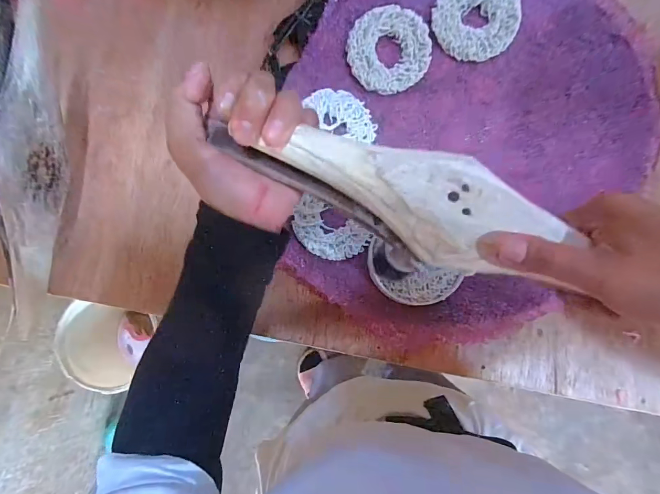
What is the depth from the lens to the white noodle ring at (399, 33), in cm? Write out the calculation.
Opposite edges: (388, 4), (388, 95)
Real size across the line of sight ≈ 8.6 cm
Apparent size = 95 - 4 = 91 px
Focal length ≈ 380 px
Distance from the camera = focal length * real size / apparent size = 380 * 8.6 / 91 = 35.9 cm
